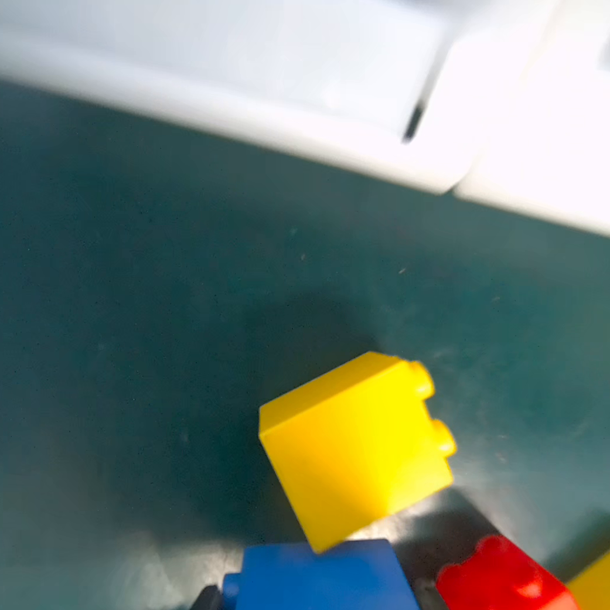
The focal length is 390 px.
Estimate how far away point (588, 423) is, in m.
0.14
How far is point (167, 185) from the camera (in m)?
0.11
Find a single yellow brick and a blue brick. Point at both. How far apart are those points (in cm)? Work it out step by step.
Single yellow brick: pixel (355, 449), depth ≈ 9.5 cm
Blue brick: pixel (325, 588), depth ≈ 8.6 cm
Gap across the image ≈ 2.7 cm
Depth gap = 9.5 - 8.6 = 0.9 cm
Total distance = √(gap across the image² + depth gap²) = √(2.7² + 0.9²) = 2.8 cm
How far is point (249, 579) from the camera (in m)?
0.09
